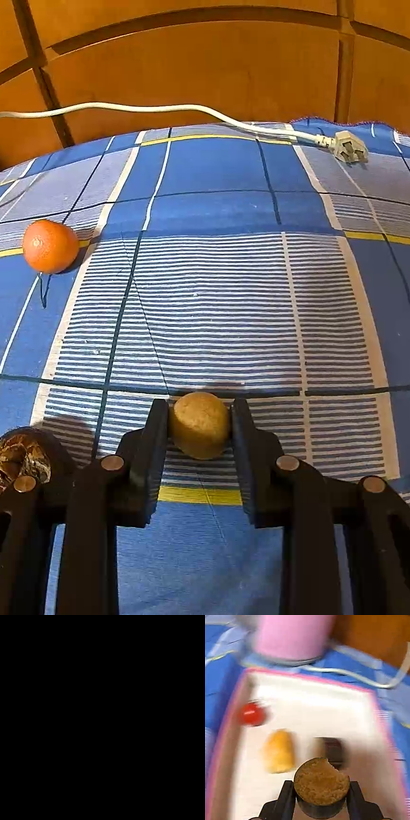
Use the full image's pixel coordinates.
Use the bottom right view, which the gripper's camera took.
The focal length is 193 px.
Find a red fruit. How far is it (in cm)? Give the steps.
Position in the image: (252, 713)
Opposite edges: (252, 701), (252, 725)
Size in the image = 725 − 701 = 24 px
Real size ≈ 2.7 cm
Depth = focal length × real size / size in the image = 193 × 2.7 / 24 = 21.7 cm
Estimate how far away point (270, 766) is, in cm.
18.6
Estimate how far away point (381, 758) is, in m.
0.23
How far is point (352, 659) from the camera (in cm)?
39.9
